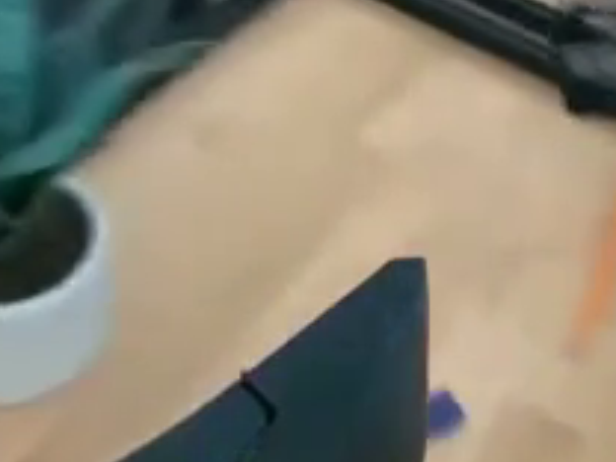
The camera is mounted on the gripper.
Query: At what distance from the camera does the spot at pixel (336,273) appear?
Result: 58.7 centimetres
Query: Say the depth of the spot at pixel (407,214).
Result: 62.4 centimetres
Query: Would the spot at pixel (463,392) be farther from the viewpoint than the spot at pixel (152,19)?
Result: no
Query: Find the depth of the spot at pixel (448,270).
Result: 59.6 centimetres
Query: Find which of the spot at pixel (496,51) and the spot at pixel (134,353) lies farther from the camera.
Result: the spot at pixel (496,51)
